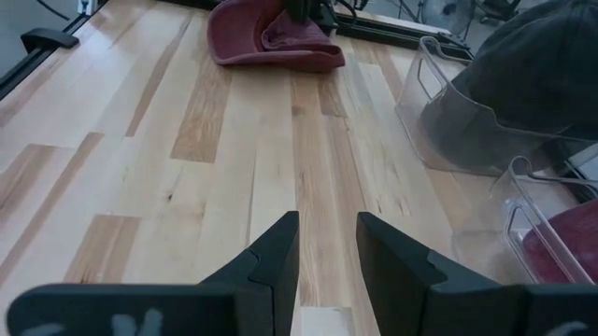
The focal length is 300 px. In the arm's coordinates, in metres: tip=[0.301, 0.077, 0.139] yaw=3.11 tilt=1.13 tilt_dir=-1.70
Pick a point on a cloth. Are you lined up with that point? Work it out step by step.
Cloth: at (574, 224)
Where the gripper would land if it went straight down: below the image
Offset right in the image ≈ 0.271 m
Offset up in the image ≈ 0.097 m
Image right, in the arm's axes = (cos(yaw), sin(yaw)) = (cos(3.11), sin(3.11)) = (-1.000, 0.032)
Image up, in the arm's axes = (-sin(yaw), cos(yaw)) = (-0.032, -1.000)
Move = offset right · image right + offset up · image up = 0.271 · (-1.000, 0.032) + 0.097 · (-0.032, -1.000) = (-0.274, -0.088) m
New position = tip + move = (0.301, 0.077) + (-0.274, -0.088) = (0.027, -0.011) m
Length of the move = √((-0.274)² + (-0.088)²) = 0.288 m
Lined up (within 0.02 m)? 0.288 ≥ 0.02, so no
